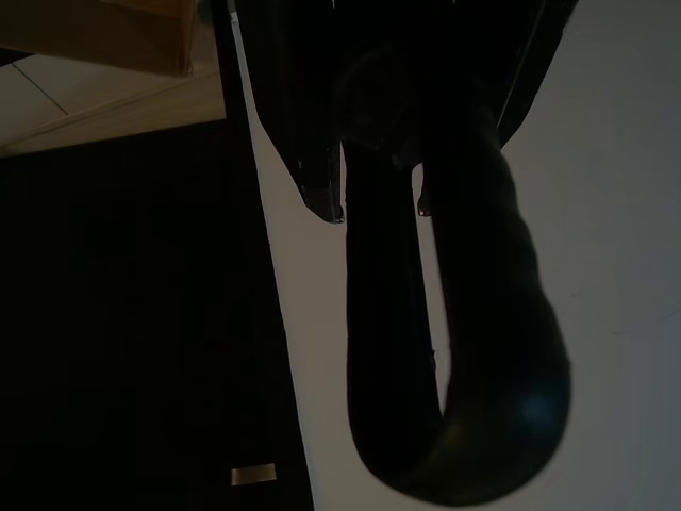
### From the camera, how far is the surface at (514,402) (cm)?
4.3 cm

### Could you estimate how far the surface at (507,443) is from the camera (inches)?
1.8 in

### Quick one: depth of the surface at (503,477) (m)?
0.049 m

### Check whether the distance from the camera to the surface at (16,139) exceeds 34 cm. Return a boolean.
true

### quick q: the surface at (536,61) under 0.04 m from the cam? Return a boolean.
false

